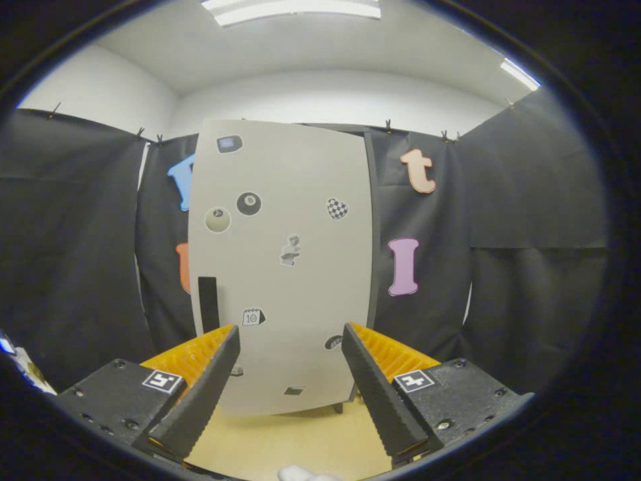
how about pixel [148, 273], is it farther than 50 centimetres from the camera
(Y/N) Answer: Y.
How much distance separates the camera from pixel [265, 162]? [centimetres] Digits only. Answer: 35.8
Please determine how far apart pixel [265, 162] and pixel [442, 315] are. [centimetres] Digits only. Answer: 121.0
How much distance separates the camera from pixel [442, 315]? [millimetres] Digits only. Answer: 1025
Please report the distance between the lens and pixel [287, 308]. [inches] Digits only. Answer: 14.9
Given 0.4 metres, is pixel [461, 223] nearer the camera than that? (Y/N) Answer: N.
